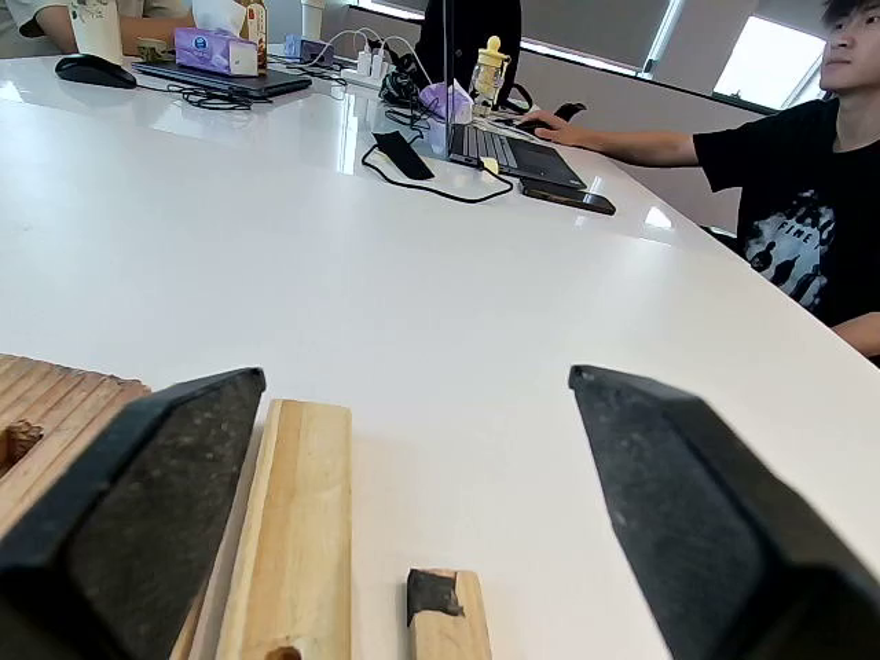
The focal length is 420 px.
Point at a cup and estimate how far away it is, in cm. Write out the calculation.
Location: (96, 30)
Edges: (74, 35), (118, 30)
Size in the image = √((118 − 74)² + (35 − 30)²) = 44 px
Actual size ≈ 6.8 cm
Distance = focal length × actual size ÷ size in the image = 420 × 6.8 ÷ 44 = 64.9 cm
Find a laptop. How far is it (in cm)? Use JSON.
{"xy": [197, 76], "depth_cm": 71.5}
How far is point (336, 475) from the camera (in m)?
0.153
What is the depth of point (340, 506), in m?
0.144
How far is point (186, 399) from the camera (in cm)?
7.3
